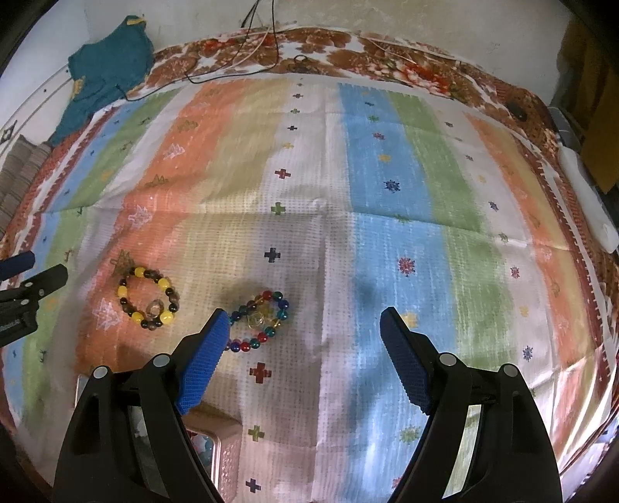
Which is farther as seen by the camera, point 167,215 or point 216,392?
point 167,215

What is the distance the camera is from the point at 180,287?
8.74 inches

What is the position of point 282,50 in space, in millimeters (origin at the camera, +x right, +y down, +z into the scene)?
(-76, -599, 514)

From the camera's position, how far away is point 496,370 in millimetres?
186

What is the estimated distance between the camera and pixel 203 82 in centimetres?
43.7

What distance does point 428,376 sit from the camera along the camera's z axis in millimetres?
67

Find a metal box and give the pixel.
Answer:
(224, 456)

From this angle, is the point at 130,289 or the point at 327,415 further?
the point at 130,289

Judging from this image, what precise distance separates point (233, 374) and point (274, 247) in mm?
133

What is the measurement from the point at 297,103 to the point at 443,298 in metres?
0.399

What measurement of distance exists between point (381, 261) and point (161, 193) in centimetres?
29.1

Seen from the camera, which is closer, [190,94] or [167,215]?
[167,215]

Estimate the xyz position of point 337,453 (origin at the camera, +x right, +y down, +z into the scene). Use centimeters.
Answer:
(2.5, 17.0, 14.8)

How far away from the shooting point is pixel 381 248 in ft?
0.812

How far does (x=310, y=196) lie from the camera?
27.5cm

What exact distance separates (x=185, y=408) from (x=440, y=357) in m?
0.094

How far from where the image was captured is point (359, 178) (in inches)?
11.61

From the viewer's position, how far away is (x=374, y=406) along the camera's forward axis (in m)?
0.173
